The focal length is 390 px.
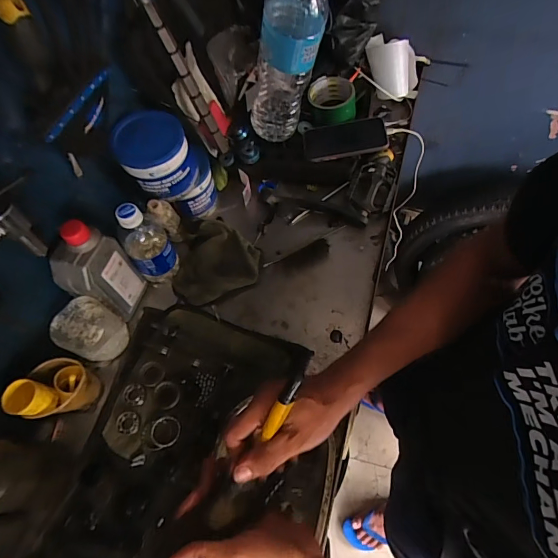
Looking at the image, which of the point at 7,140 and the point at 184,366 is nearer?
the point at 7,140

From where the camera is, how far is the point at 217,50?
28.21 inches

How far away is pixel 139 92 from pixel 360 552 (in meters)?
1.316

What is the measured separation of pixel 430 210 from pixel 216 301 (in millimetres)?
871

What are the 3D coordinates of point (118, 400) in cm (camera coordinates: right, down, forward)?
(-22.2, 17.1, 58.5)

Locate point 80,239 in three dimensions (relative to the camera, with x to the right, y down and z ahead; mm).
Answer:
(-245, -52, 519)

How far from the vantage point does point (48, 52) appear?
16.83 inches

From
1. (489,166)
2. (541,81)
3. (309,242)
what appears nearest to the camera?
(309,242)

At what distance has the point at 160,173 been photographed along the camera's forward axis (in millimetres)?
580

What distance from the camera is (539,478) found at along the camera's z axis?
238mm

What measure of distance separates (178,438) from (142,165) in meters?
0.382

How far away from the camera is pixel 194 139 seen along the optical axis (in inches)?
26.46

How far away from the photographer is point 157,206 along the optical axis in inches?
24.29

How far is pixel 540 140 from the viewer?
3.026 feet

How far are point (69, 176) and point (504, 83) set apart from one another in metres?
0.945

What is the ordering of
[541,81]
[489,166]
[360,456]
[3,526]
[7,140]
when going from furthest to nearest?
[360,456] → [489,166] → [541,81] → [3,526] → [7,140]

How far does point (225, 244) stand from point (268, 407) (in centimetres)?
34.7

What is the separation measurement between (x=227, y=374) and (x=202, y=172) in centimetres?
33.2

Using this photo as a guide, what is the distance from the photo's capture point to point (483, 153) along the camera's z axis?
1.001 metres

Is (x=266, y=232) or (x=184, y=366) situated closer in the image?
(x=184, y=366)

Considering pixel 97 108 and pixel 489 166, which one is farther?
pixel 489 166

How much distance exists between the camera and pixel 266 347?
0.605 m

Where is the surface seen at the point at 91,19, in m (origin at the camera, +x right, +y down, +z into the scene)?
(-0.215, -0.305, 0.473)
